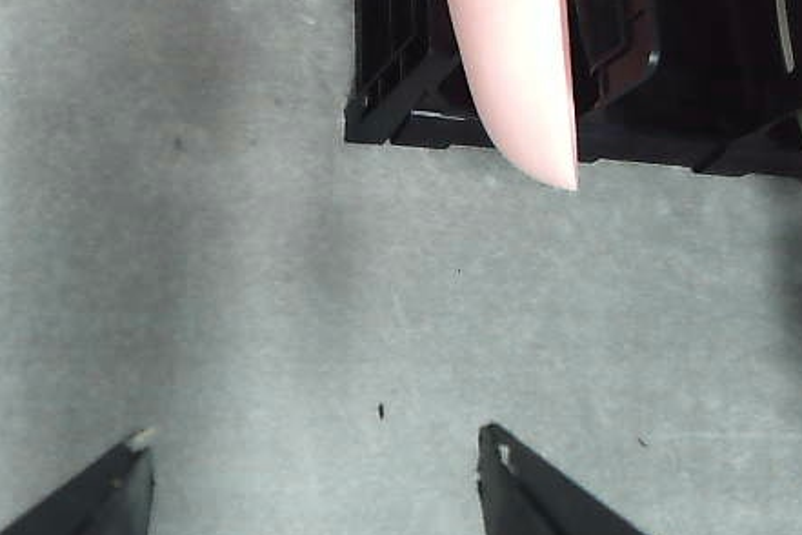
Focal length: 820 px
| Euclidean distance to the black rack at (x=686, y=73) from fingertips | 297 millimeters |
